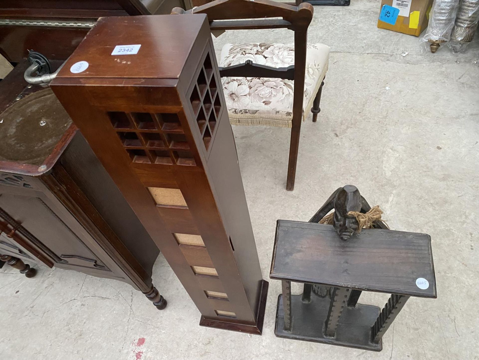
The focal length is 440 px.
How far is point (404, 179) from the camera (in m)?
1.807
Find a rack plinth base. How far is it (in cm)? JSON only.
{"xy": [317, 318], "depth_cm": 144.9}
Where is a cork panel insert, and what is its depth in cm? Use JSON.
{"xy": [167, 197], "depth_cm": 93.1}
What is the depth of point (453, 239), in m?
1.601
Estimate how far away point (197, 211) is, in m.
0.935
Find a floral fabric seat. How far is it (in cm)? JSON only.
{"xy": [269, 90], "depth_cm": 158.0}
